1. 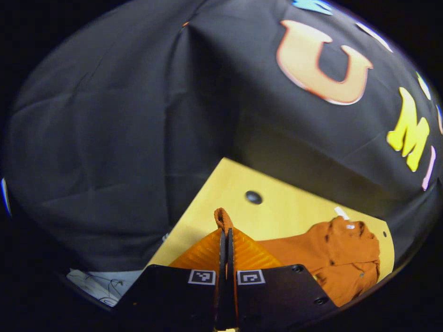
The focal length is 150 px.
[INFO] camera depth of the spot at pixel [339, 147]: 0.347m
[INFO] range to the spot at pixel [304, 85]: 0.292m
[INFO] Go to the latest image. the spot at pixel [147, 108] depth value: 0.353m
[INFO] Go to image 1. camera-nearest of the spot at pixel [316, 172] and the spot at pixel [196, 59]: the spot at pixel [196, 59]
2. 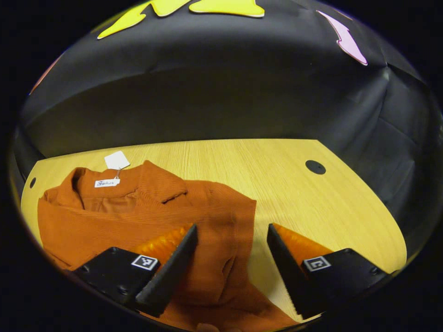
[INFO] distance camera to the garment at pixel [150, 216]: 0.174m
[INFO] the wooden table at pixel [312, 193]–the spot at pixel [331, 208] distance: 0.052m
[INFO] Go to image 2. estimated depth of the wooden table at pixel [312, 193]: 0.235m
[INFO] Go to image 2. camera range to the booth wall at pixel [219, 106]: 0.286m
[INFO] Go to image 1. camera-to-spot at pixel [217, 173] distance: 0.426m
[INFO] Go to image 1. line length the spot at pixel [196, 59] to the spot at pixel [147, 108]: 0.206m
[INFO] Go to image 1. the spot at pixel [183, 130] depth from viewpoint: 0.462m
